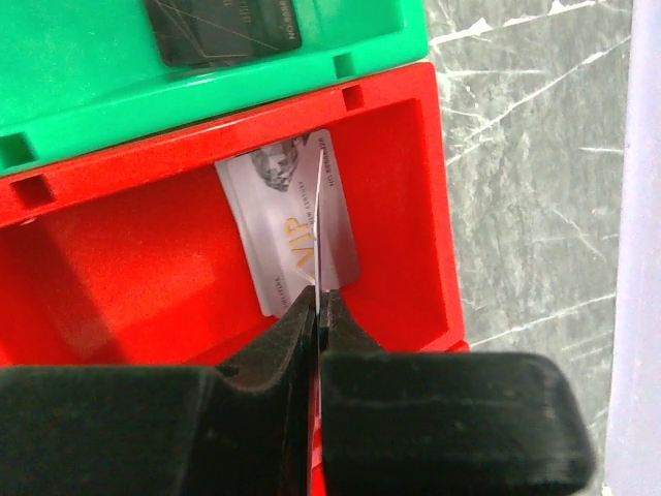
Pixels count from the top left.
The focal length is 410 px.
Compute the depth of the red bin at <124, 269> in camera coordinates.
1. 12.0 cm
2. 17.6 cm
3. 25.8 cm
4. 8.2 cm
2
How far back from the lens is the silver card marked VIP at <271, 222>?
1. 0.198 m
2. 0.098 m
1
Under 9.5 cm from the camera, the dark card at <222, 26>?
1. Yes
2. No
2
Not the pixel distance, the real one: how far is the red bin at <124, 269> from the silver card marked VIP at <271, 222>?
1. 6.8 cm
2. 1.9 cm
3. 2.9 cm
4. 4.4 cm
1
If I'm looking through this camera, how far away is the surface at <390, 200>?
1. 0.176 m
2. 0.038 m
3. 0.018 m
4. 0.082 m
1
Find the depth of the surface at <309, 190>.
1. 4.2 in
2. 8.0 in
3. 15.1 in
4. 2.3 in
2
